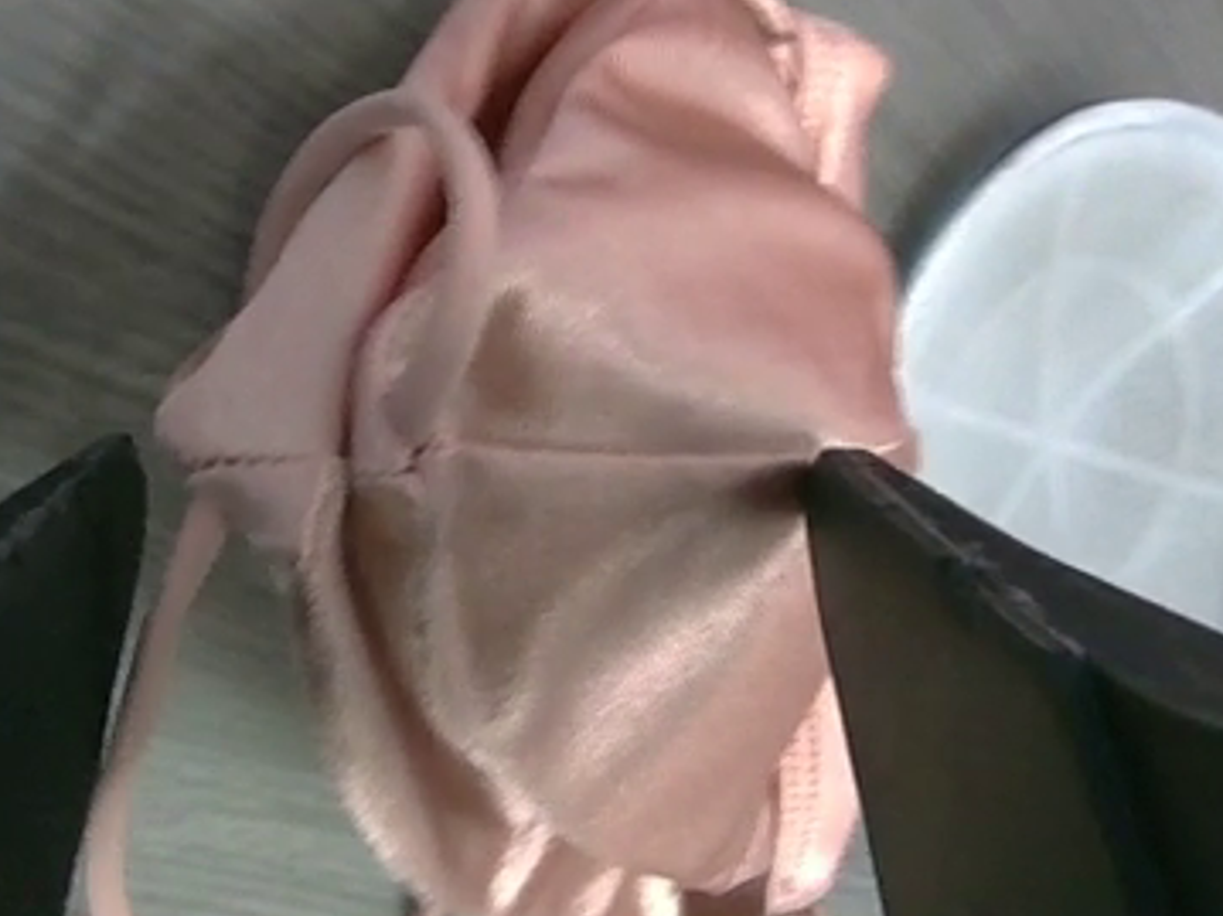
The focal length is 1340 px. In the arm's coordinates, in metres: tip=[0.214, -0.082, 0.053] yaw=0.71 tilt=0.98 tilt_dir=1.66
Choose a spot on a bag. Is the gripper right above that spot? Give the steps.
Bag: at (526, 383)
Where the gripper would land: (487, 477)
Gap right in the picture ~ -0.009 m (as if seen from straight overhead; perspective puts the point's pixel right of the landing spot)
Gap up in the picture ~ 0.014 m
Picture right, in the arm's axes = (cos(yaw), sin(yaw)) = (cos(0.71), sin(0.71)) = (0.758, 0.652)
Picture up, in the arm's axes = (-sin(yaw), cos(yaw)) = (-0.652, 0.758)
Move = gap right * picture right + gap up * picture up = -0.009 * (0.758, 0.652) + 0.014 * (-0.652, 0.758) = (-0.016, 0.005) m
Target = tip + move = (0.214, -0.082) + (-0.016, 0.005) = (0.198, -0.077) m
Distance to move = sqrt((-0.016)**2 + 0.005**2) = 0.017 m
Lined up (within 0.02 m)? 0.017 < 0.02, so yes
